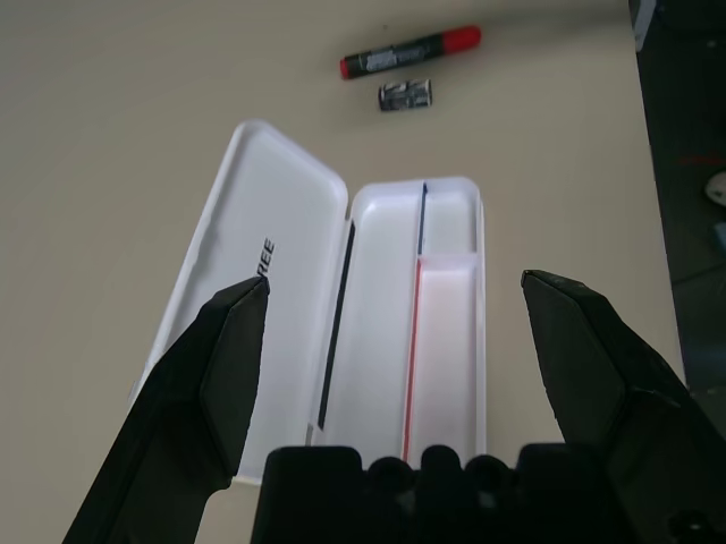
Query: How far does the spot at pixel 470,115 lie from the point of view of this shot?
A. 18.4 cm
B. 35.0 cm
C. 9.7 cm
Result: B. 35.0 cm
Query: Between the spot at pixel 605,88 and the spot at pixel 470,115, how far is it?
A. 10.0 cm
B. 5.9 cm
Result: A. 10.0 cm
Query: Does the spot at pixel 402,239 appear closer to the camera than the spot at pixel 171,389 in this picture?
A. No
B. Yes
Result: A. No
Query: The spot at pixel 399,290 — depth?
A. 27.2 cm
B. 43.6 cm
Result: A. 27.2 cm
Query: Now determine: the spot at pixel 605,88 or the spot at pixel 488,232, which is farther from the camera?
A. the spot at pixel 605,88
B. the spot at pixel 488,232
Result: A. the spot at pixel 605,88
Query: What is the distance between the camera and the spot at pixel 692,146?
A. 123.9 cm
B. 197.9 cm
C. 48.6 cm
D. 77.6 cm
Result: A. 123.9 cm
